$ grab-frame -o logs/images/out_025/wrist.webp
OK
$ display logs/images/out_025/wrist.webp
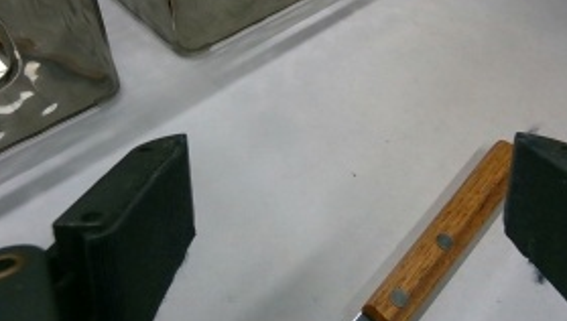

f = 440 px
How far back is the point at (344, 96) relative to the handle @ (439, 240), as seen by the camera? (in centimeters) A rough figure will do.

5 cm

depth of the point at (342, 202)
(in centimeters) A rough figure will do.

17 cm

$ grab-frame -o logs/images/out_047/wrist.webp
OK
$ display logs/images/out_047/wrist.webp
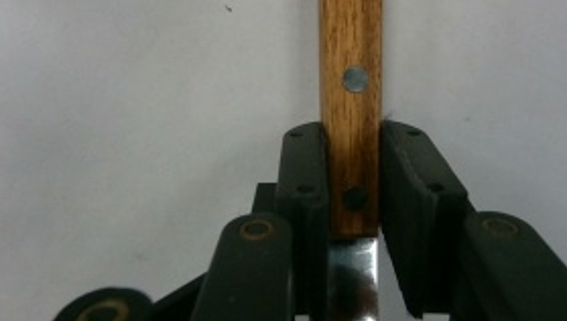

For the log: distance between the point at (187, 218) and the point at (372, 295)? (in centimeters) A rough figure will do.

5 cm

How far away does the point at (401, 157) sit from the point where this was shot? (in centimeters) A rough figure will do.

8 cm

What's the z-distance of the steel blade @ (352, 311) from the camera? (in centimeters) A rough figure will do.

9 cm

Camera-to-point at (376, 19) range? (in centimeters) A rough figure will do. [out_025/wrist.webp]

24 cm

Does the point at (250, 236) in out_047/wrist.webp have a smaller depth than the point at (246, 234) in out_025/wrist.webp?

Yes

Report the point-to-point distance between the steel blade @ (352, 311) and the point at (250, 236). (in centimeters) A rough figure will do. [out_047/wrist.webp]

3 cm

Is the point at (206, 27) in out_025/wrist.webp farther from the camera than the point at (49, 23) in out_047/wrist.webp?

Yes

